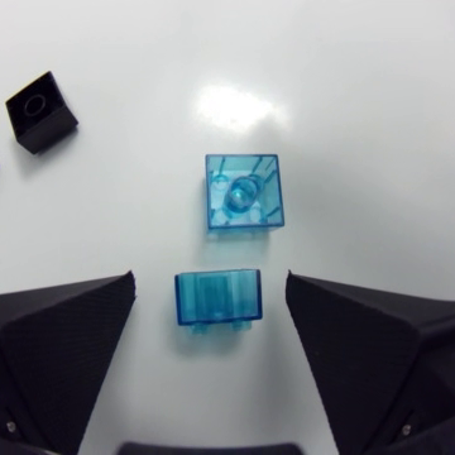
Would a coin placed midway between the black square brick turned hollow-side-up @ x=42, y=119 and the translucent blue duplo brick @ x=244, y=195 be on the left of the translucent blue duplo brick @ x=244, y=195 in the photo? Yes
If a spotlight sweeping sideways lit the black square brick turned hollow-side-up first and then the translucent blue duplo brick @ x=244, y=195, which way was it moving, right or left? Right
